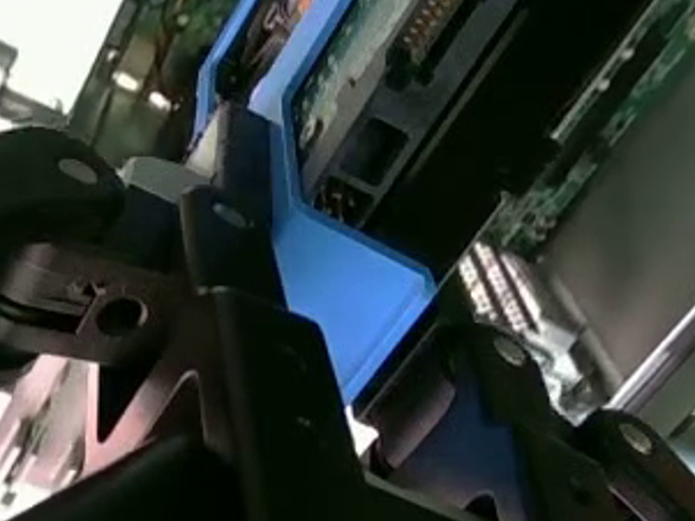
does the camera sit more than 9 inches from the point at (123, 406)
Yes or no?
no
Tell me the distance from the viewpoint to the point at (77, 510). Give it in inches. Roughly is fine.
3 inches
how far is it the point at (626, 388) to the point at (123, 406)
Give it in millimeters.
293 millimeters
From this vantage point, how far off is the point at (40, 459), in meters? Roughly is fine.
0.55 meters
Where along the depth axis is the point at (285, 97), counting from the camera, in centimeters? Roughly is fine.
16 centimeters
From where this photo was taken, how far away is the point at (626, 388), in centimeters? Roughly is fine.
36 centimeters
